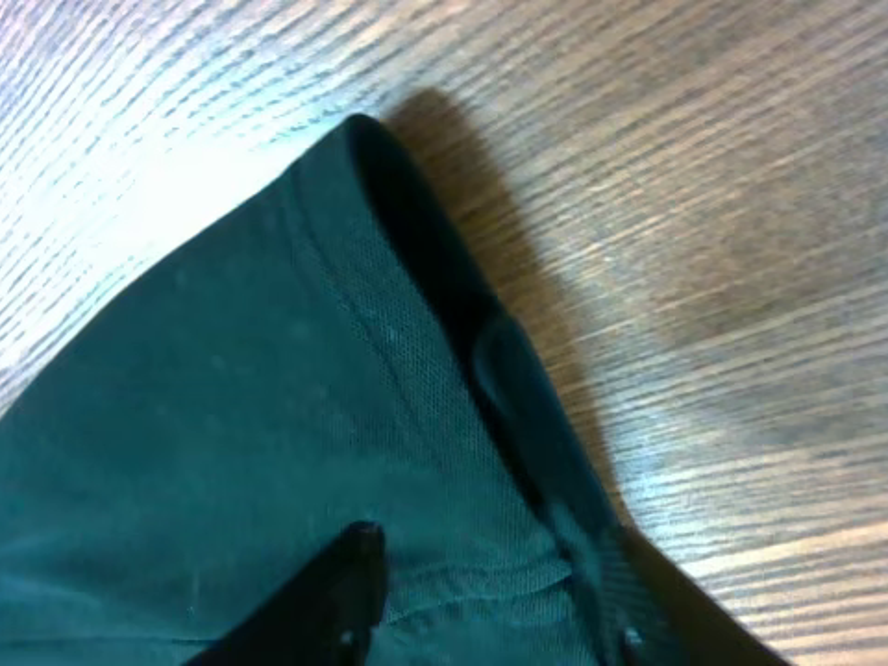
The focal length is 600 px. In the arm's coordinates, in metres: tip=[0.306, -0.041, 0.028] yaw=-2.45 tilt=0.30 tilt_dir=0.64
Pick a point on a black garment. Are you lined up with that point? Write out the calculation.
Black garment: pixel (298, 391)
Where the gripper would land: (534, 450)
Error right in the picture ≈ -0.056 m
Error up in the picture ≈ 0.003 m
Picture right, in the arm's axes = (cos(yaw), sin(yaw)) = (cos(-2.45), sin(-2.45)) = (-0.770, -0.638)
Picture up, in the arm's axes = (-sin(yaw), cos(yaw)) = (0.638, -0.770)
Move = error right × picture right + error up × picture up = -0.056 × (-0.770, -0.638) + 0.003 × (0.638, -0.770) = (0.045, 0.033) m
Goal = tip + move = (0.306, -0.041) + (0.045, 0.033) = (0.351, -0.008) m
Distance to move = √(0.045² + 0.033²) = 0.056 m
Lined up (within 0.02 m)? 0.056 ≥ 0.02, so no
